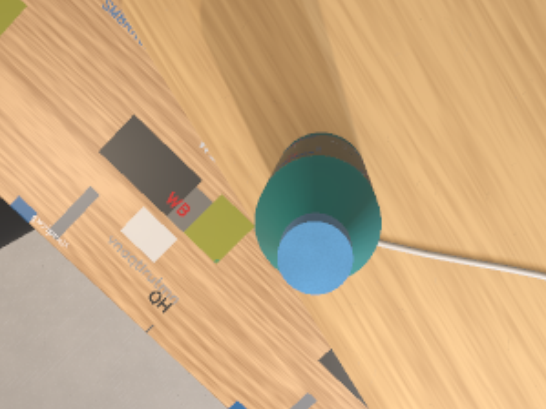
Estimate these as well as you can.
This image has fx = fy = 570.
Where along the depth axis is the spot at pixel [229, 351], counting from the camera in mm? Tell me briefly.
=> Around 429 mm.
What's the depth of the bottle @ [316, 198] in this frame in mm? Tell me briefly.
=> 251 mm.
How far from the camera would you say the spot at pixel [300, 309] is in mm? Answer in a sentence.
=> I'd say 416 mm.
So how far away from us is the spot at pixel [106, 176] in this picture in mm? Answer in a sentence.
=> That's 406 mm.
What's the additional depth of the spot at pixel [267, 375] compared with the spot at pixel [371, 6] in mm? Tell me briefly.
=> About 72 mm.
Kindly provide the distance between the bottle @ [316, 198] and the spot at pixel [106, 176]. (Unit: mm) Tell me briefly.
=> Just about 206 mm.
